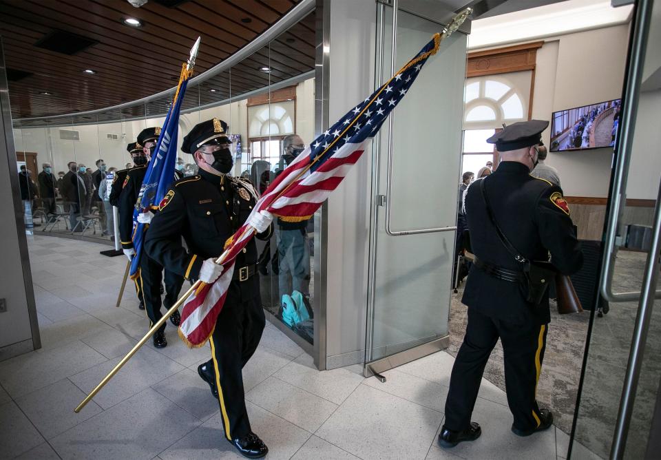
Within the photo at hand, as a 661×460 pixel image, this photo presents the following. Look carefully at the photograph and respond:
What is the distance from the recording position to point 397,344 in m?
2.70

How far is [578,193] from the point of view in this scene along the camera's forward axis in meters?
6.72

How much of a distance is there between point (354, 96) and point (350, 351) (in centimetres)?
190

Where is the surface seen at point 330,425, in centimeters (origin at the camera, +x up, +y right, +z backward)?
(-114, 0, -196)

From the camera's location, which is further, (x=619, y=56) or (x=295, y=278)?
(x=619, y=56)

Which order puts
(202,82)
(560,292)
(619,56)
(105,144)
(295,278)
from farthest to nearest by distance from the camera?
(105,144)
(619,56)
(202,82)
(295,278)
(560,292)

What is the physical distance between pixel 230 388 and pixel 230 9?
9.90 feet

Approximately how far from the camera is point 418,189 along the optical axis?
2.60 metres

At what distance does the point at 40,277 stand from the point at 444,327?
5.40 meters

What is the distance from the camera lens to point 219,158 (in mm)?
1792

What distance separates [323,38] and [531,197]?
1.61 m

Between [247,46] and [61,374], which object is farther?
[247,46]

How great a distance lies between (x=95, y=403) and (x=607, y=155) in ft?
27.3

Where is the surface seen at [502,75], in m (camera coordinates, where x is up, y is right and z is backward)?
(3.33, 3.70, -7.22)

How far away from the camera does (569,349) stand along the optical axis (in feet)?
9.55

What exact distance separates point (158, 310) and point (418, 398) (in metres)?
2.26

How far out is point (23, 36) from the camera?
143 inches

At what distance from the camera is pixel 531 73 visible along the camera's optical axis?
6.95m

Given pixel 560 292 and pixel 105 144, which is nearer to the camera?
pixel 560 292

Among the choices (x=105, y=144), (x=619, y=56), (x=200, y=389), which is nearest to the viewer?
(x=200, y=389)

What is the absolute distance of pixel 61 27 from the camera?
3426 millimetres

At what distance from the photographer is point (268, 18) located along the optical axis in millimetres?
3086

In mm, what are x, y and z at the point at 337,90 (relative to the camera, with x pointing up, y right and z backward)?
(945, 44, -2271)
